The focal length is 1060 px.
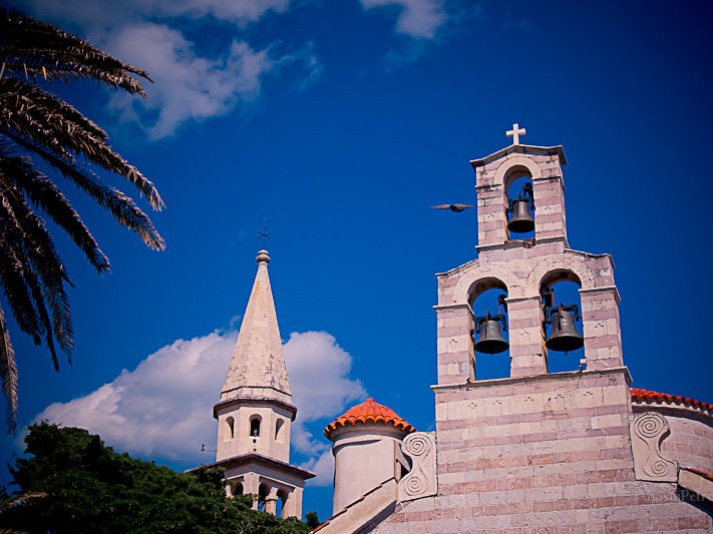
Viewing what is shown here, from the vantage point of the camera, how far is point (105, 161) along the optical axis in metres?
18.8

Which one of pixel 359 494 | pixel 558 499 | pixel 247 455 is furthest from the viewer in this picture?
pixel 247 455

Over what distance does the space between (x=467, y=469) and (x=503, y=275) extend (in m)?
4.10

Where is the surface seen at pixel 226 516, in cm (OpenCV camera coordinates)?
(-355, 680, 2881)

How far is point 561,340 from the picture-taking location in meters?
20.7

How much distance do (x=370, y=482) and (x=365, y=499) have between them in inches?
193

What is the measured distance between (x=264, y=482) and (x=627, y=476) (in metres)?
25.9

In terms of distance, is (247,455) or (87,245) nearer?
(87,245)

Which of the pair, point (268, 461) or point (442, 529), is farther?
point (268, 461)

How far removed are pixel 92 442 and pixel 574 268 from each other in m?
14.1

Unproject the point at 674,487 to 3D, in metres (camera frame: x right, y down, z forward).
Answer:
(5.49, 3.81, 18.19)

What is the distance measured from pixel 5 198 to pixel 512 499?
1034 centimetres

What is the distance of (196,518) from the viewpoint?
27.2 m

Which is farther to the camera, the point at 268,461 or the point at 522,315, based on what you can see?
the point at 268,461

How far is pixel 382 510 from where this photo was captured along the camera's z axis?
19605 millimetres

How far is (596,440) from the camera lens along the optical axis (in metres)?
19.1

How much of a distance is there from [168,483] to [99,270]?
1042cm

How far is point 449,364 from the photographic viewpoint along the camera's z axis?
817 inches

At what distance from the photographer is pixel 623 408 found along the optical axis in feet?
63.1

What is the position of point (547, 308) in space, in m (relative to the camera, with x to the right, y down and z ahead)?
(3.84, 0.83, 21.24)

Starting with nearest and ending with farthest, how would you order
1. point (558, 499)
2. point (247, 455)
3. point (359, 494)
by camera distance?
point (558, 499) < point (359, 494) < point (247, 455)

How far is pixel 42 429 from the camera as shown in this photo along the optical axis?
29.4 m

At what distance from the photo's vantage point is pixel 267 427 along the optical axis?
4414cm
